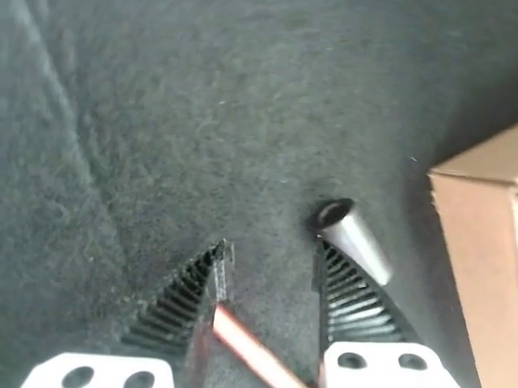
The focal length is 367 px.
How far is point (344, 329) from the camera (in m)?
0.087
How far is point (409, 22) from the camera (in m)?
0.162
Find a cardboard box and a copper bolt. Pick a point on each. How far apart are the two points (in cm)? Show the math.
Cardboard box: at (477, 267), depth: about 16.9 cm
Copper bolt: at (243, 347), depth: about 15.6 cm
Offset across the image: about 11.2 cm
Depth offset = 16.9 - 15.6 = 1.3 cm
Distance = sqrt(offset across the image^2 + depth offset^2) = sqrt(11.2^2 + 1.3^2) = 11.3 cm
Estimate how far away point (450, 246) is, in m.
0.185
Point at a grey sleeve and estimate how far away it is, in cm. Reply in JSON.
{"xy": [349, 236], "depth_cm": 14.3}
